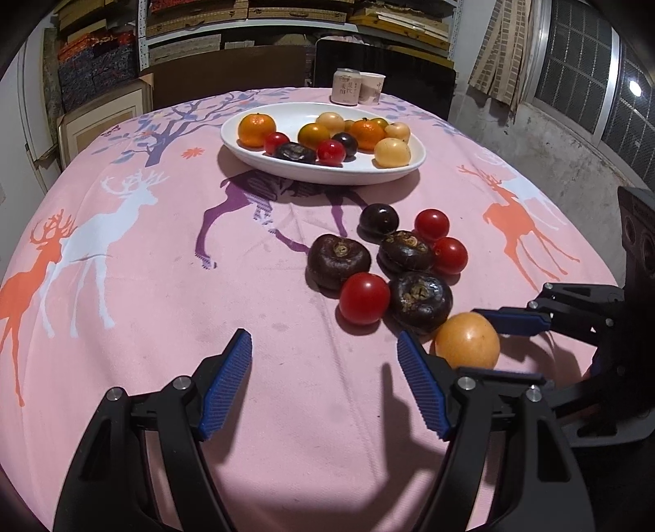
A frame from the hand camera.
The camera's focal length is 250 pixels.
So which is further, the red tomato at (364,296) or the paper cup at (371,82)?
The paper cup is further.

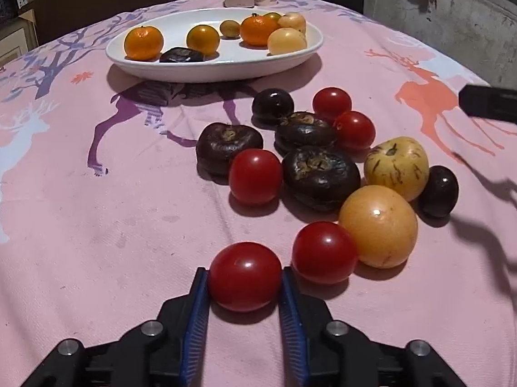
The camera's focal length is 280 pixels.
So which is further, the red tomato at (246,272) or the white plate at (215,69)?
The white plate is further.

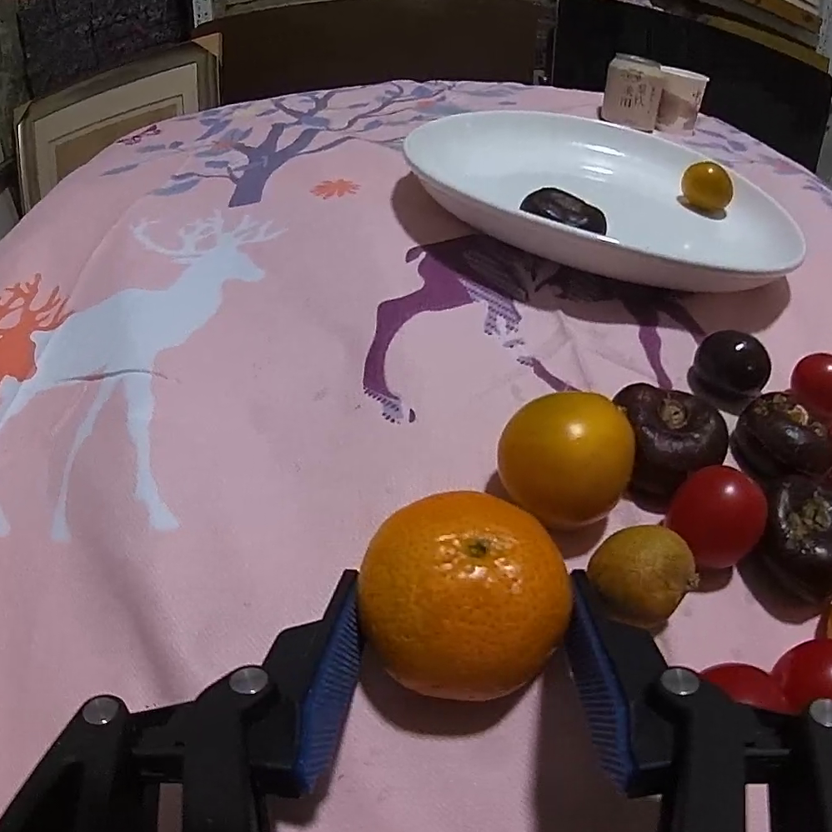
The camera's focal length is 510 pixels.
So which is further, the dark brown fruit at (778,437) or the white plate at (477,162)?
The white plate is further.

